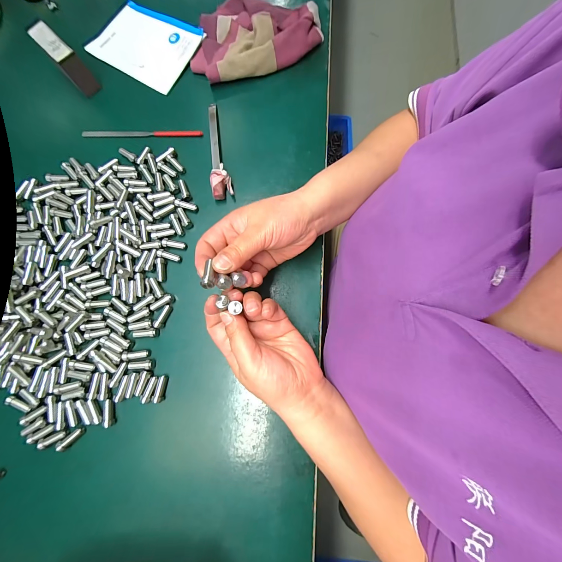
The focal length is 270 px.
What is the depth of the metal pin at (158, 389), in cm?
29.0
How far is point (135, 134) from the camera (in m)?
0.35
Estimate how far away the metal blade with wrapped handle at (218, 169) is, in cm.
34.1
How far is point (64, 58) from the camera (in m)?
0.34
